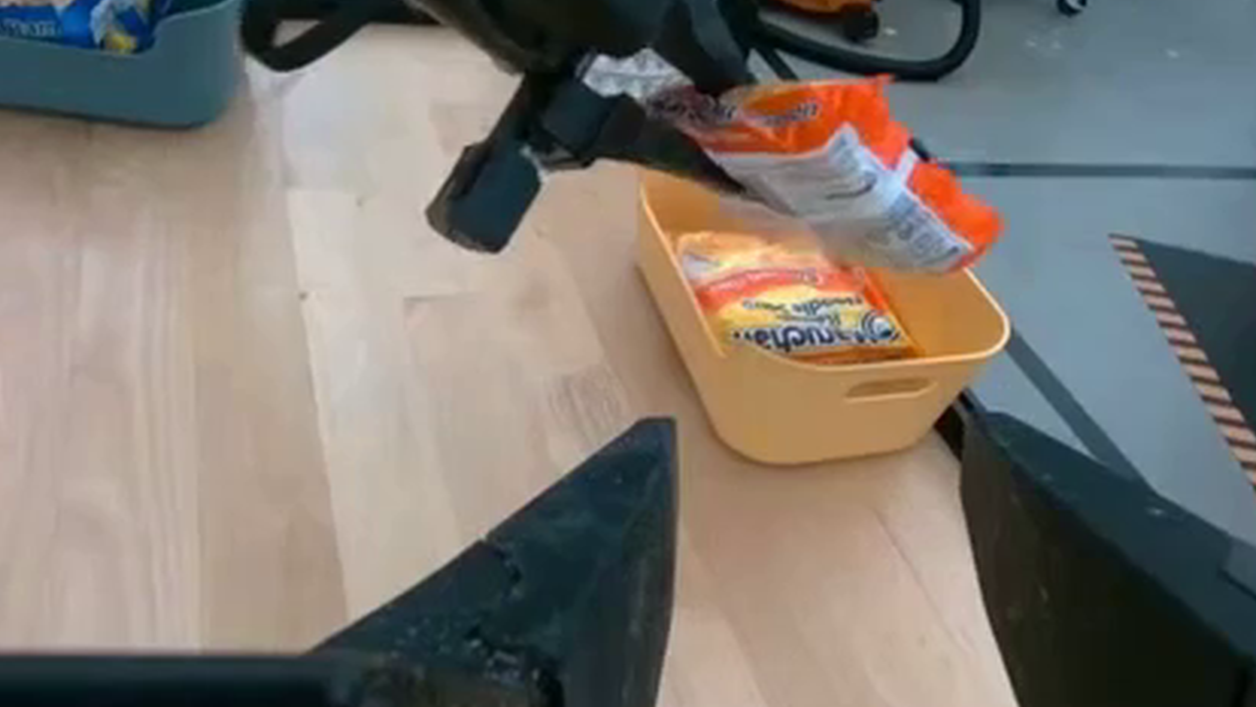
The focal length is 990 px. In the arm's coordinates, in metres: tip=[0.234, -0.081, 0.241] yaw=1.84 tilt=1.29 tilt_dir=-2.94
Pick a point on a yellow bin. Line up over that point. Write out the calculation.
Yellow bin: pixel (796, 414)
Spot straight below the gripper: below the picture
Offset right in the picture ~ 0.073 m
Offset up in the picture ~ 0.231 m
Picture right, in the arm's axes = (cos(yaw), sin(yaw)) = (cos(1.84), sin(1.84)) = (-0.266, 0.964)
Picture up, in the arm's axes = (-sin(yaw), cos(yaw)) = (-0.964, -0.266)
Move = offset right * picture right + offset up * picture up = 0.073 * (-0.266, 0.964) + 0.231 * (-0.964, -0.266) = (-0.242, 0.009) m
Goal = tip + move = (0.234, -0.081) + (-0.242, 0.009) = (-0.008, -0.072) m
Distance to move = sqrt((-0.242)**2 + 0.009**2) = 0.242 m
Lined up to begin with (within 0.02 m)? 0.242 >= 0.02, so no
